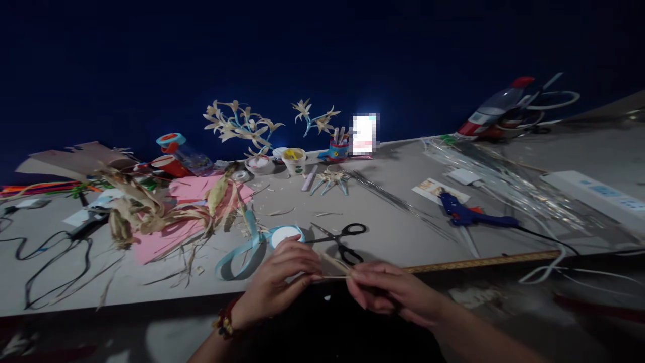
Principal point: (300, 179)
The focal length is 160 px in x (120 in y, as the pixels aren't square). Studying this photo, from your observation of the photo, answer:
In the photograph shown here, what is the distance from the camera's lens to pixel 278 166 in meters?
0.544

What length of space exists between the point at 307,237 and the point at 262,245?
106 millimetres

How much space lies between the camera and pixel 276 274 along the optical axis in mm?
201

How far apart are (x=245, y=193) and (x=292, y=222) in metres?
0.191

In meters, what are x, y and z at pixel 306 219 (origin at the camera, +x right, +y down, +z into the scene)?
(0.016, 0.133, 0.394)

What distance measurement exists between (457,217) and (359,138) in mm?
383

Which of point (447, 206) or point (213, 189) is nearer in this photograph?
point (447, 206)

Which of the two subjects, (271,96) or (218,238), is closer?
(218,238)

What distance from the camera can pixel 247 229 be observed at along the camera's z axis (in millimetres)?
394

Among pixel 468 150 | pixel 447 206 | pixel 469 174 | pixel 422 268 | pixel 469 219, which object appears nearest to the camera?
pixel 422 268

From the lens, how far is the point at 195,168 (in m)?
0.547

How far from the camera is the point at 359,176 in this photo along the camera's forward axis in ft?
1.595

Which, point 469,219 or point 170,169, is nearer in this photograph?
point 469,219

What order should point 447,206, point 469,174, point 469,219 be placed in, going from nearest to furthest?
point 469,219 → point 447,206 → point 469,174

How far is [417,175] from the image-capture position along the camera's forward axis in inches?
18.01

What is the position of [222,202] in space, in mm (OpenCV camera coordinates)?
(-227, 87, 461)

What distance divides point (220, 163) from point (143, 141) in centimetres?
27.9

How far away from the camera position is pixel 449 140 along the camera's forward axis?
0.548 meters

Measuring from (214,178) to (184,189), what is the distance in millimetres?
97

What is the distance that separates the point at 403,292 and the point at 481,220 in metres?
0.337

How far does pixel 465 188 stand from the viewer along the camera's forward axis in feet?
1.358

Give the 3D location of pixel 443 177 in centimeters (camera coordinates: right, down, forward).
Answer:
(40.5, -0.7, 44.5)

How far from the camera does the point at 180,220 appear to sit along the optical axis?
42.4 centimetres
